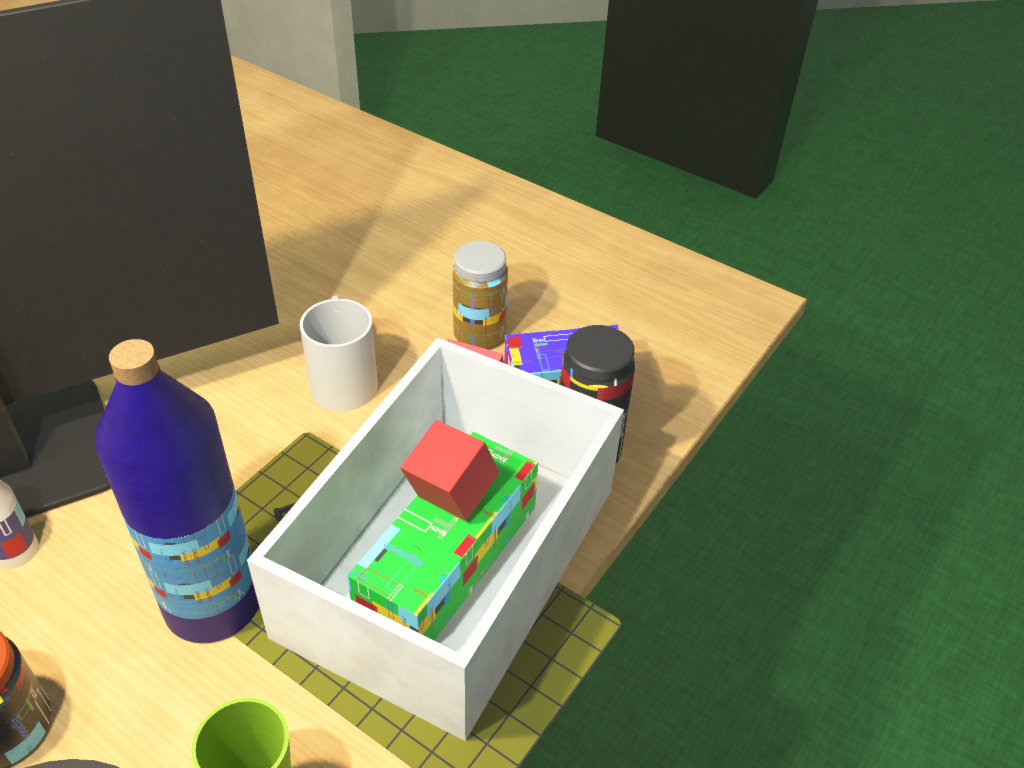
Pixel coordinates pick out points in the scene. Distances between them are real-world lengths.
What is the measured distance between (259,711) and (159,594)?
164mm

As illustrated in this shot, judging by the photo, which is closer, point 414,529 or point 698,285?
point 414,529

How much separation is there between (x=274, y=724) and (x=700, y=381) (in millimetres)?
607

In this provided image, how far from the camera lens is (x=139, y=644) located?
904 mm

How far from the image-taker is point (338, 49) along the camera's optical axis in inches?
94.85

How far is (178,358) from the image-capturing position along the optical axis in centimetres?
115.5

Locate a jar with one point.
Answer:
(480,294)

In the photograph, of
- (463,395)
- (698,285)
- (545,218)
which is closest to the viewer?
(463,395)

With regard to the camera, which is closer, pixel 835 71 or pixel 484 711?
pixel 484 711

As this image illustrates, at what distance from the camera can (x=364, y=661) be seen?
841 mm

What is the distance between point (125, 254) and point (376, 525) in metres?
0.345

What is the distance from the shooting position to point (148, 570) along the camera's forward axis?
2.757ft

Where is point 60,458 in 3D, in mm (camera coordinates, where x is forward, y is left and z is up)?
(1036, 455, -75)

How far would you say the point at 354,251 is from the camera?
1298 mm

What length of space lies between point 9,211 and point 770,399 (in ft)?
5.397

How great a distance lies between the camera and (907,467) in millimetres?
2060

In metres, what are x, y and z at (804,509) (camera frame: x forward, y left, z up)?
(1.978, -0.563, -0.242)

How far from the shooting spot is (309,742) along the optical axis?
0.845m

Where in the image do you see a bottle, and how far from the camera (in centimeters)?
(176,497), 76.3 centimeters
